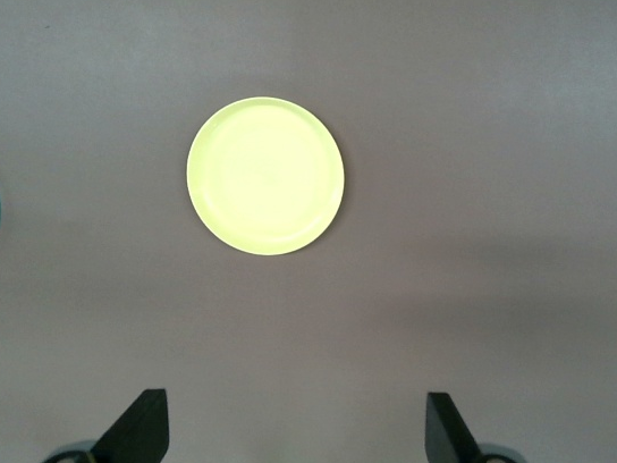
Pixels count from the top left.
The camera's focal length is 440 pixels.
Question: What's the depth to point (311, 274)?
Answer: Its depth is about 56.2 centimeters.

Question: From this vantage point, how far off is point (130, 183)?
Answer: About 55.4 centimeters from the camera.

Question: Say whether point (230, 202) is located less than 27 centimeters from the camera that shot this.
Answer: No.

Question: Roughly how far is point (383, 44) from point (241, 211) in the actual scene?
Answer: Looks like 25.7 centimeters.

